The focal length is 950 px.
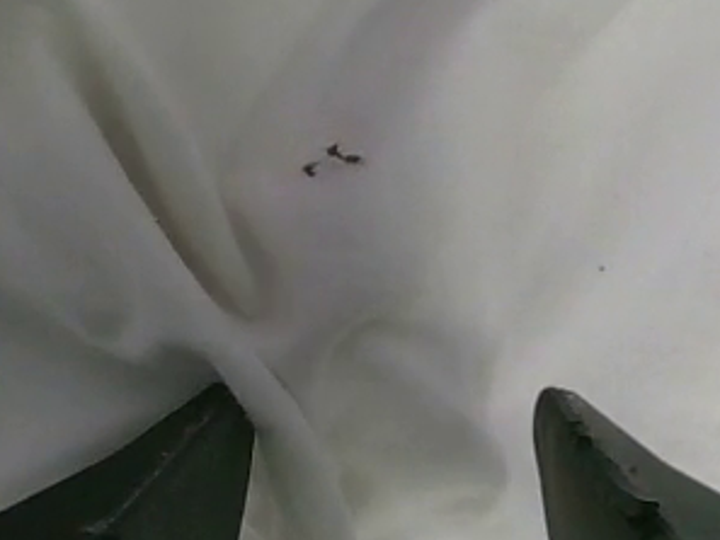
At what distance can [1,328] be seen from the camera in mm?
128

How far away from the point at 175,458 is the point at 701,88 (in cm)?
11.6

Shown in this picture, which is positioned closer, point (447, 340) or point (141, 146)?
point (141, 146)

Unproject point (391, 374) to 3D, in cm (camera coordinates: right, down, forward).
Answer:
(0.5, 1.8, 15.9)

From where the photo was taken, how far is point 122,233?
128mm

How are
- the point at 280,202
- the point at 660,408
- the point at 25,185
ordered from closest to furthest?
the point at 25,185, the point at 280,202, the point at 660,408

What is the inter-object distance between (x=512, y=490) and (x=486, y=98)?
0.071m

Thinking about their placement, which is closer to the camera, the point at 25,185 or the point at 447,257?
the point at 25,185

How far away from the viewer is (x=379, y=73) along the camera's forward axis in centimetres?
14.9

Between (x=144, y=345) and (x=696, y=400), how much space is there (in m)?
0.110

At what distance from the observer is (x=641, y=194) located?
17.0 cm

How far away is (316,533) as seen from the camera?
153mm

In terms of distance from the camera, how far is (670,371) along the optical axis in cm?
17.9

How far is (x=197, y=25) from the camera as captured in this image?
0.452ft

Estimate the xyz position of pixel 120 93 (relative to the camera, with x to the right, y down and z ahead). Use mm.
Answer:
(-32, -24, 129)

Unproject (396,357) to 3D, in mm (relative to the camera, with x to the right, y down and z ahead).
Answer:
(6, 15, 159)

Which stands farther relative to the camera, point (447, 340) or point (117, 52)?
point (447, 340)

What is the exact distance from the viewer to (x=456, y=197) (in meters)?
0.157

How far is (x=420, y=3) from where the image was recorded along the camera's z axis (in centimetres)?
14.8

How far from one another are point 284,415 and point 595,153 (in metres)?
0.071

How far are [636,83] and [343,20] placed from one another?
2.16 inches

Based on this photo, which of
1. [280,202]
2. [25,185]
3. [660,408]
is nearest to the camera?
[25,185]
